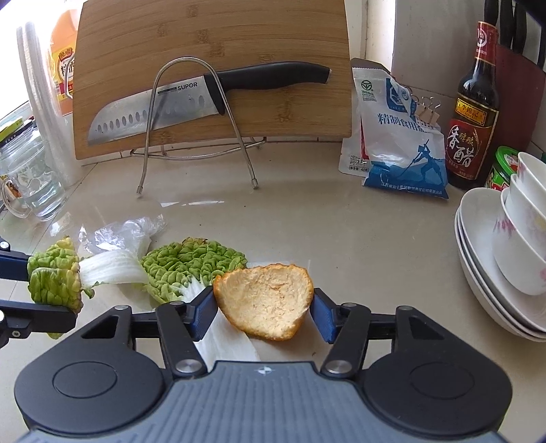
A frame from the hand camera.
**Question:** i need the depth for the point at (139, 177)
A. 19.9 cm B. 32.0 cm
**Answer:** B

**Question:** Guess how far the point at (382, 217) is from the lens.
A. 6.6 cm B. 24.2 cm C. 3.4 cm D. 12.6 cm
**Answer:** B

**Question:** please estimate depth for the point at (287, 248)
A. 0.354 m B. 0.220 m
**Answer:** B

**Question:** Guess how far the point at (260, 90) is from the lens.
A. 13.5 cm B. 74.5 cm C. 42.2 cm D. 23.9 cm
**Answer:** D

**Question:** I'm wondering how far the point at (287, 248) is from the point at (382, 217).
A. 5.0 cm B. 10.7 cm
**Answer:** B

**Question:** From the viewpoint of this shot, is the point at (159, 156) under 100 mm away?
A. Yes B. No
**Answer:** B

